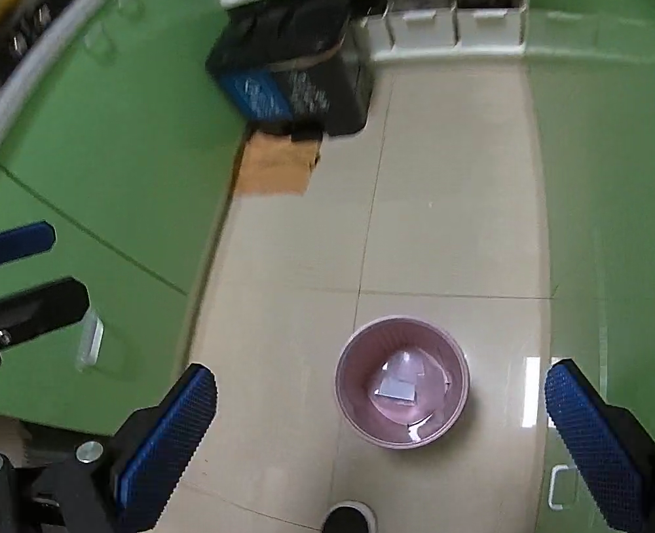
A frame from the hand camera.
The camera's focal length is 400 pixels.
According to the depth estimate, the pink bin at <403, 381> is 77.5cm from the camera.
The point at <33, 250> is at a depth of 19.1cm.
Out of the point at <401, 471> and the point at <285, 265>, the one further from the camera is the point at <285, 265>.
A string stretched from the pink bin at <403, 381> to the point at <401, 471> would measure 21.9cm.
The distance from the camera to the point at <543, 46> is 72.2cm.
